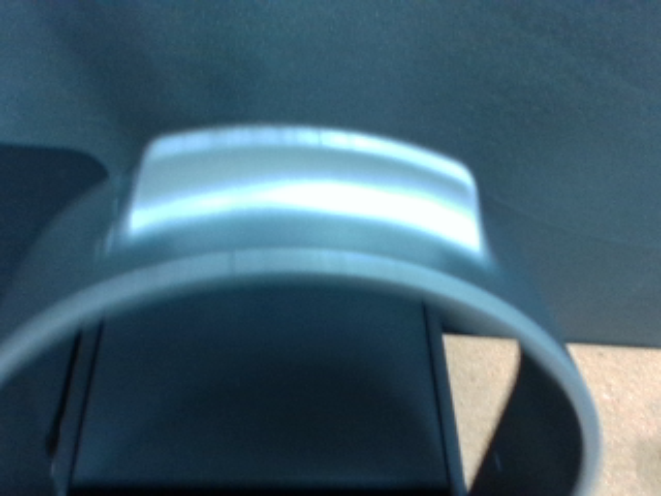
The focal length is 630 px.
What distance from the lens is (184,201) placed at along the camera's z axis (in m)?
0.089

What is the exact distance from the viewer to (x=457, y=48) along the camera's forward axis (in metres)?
0.335

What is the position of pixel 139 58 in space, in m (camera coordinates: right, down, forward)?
(-0.107, -0.100, 0.338)

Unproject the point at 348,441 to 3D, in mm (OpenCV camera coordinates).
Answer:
(2, 59, 192)

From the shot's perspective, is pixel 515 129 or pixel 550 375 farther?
pixel 515 129

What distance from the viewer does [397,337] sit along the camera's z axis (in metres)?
0.215

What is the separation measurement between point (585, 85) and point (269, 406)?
0.237 metres

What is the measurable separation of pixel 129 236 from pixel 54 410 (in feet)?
0.395

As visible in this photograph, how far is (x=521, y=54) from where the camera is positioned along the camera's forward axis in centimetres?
32.6

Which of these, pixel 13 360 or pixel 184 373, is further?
pixel 184 373

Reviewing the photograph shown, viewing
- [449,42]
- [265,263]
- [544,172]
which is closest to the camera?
[265,263]

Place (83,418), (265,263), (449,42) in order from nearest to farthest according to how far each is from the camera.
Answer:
1. (265,263)
2. (83,418)
3. (449,42)

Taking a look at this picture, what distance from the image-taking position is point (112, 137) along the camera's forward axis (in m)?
0.404

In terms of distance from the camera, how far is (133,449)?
0.595 feet

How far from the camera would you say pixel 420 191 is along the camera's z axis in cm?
9.4

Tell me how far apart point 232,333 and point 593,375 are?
460 mm

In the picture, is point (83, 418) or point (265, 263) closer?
point (265, 263)

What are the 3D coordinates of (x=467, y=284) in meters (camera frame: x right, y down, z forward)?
(0.018, 0.005, 0.091)

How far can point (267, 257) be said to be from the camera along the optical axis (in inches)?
3.32

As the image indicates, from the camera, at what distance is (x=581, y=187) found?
384 millimetres

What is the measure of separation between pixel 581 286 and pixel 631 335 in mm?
124

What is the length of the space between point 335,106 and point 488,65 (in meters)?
0.089

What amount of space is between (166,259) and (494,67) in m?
0.290
